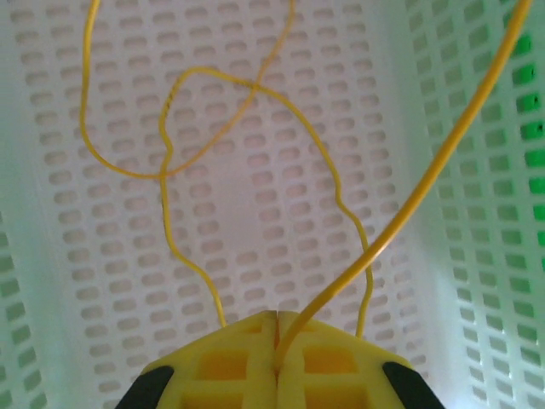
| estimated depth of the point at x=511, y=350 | 15 centimetres |
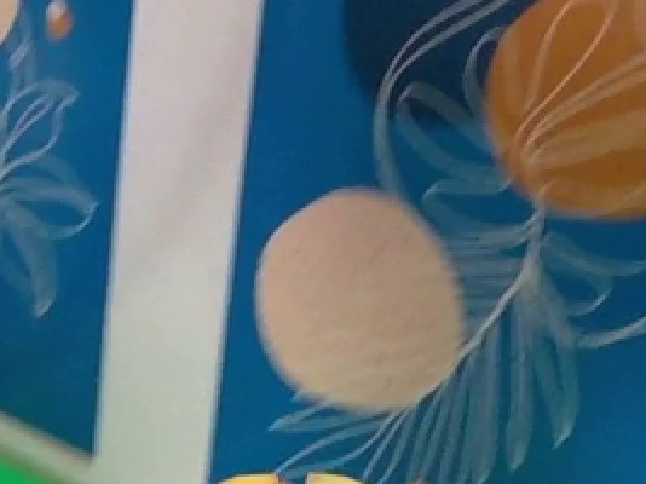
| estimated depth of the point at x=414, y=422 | 71 centimetres |
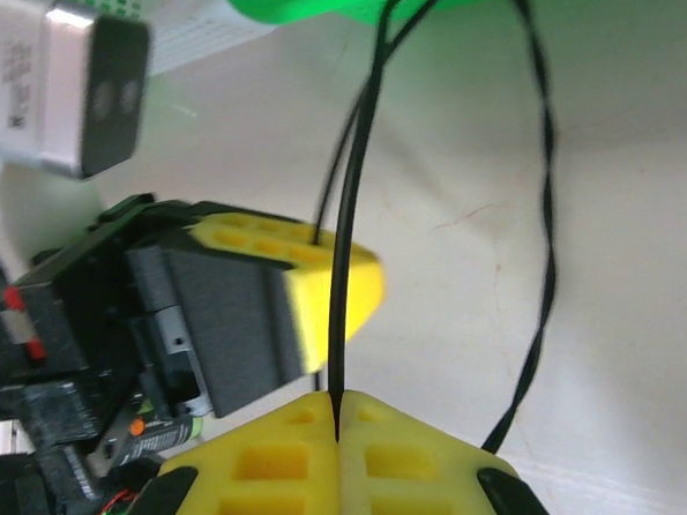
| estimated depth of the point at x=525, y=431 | 24 centimetres |
